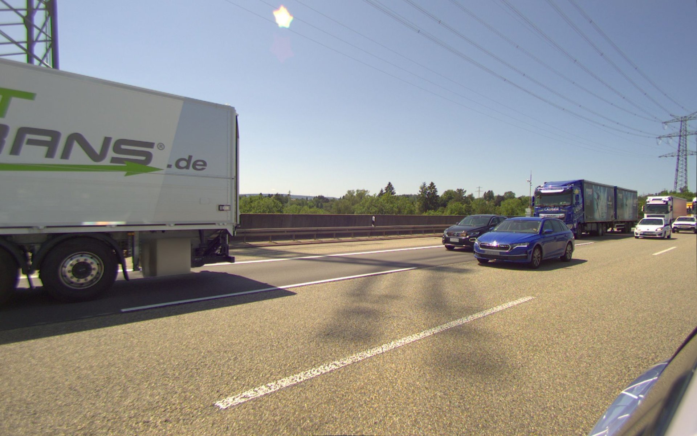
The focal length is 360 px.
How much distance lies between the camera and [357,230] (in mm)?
20482

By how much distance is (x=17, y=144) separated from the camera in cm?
540

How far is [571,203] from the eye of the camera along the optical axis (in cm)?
2348

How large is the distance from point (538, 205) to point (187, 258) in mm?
24434

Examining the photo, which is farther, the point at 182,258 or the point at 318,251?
the point at 318,251

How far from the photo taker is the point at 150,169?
660 centimetres

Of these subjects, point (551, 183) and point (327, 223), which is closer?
point (327, 223)

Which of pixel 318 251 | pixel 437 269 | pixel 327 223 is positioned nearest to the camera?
pixel 437 269

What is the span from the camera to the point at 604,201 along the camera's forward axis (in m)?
27.3

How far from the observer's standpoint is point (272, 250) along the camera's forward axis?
48.1 feet

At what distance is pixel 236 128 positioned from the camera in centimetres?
768

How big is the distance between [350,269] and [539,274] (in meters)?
4.84

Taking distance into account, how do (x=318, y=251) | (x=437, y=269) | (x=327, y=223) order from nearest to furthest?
(x=437, y=269) < (x=318, y=251) < (x=327, y=223)

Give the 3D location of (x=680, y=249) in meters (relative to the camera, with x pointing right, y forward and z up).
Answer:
(15.38, 16.46, -1.56)

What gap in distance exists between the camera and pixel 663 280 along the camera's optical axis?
842 centimetres

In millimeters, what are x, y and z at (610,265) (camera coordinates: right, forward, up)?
(8034, 10851, -1500)

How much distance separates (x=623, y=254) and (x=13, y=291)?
18.7 metres

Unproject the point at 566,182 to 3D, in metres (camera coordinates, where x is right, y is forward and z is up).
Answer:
(14.87, 24.11, 2.01)

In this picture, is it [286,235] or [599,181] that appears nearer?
[286,235]

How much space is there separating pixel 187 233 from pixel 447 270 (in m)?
6.48

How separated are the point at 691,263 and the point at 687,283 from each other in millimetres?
4766

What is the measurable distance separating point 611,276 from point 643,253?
25.6 feet

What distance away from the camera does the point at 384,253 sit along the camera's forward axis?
13764mm
